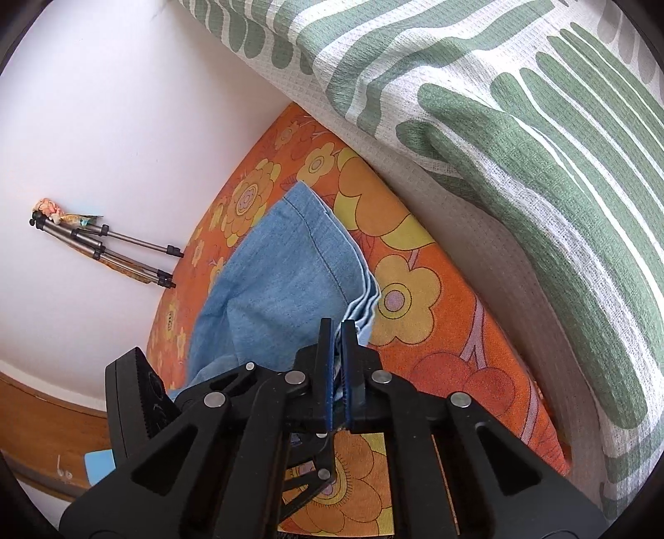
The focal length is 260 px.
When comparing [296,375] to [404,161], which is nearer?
[296,375]

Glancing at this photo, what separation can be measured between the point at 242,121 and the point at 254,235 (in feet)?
1.10

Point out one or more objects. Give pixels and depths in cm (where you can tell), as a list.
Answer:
- folded tripod (100,248)
- pants (282,282): 25.4 cm

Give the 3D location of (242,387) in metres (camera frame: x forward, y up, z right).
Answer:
(0.160, -0.091, -0.065)

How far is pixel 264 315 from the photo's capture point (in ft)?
0.80

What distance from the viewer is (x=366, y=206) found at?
223 mm

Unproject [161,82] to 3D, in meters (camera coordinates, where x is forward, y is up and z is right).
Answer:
(0.326, 0.356, -0.342)

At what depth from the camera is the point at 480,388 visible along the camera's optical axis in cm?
11.6

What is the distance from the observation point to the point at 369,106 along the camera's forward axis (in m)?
0.19

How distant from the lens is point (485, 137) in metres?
0.11

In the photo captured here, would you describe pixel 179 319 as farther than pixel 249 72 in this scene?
Yes

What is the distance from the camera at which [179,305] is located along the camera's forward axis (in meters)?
0.53

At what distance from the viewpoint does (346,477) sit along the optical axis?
0.14 metres

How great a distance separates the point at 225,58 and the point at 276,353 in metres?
0.52

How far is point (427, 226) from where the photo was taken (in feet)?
0.74

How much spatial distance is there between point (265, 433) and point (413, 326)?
0.13 meters

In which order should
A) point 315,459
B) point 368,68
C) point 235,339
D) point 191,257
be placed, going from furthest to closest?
point 191,257 > point 235,339 > point 368,68 > point 315,459
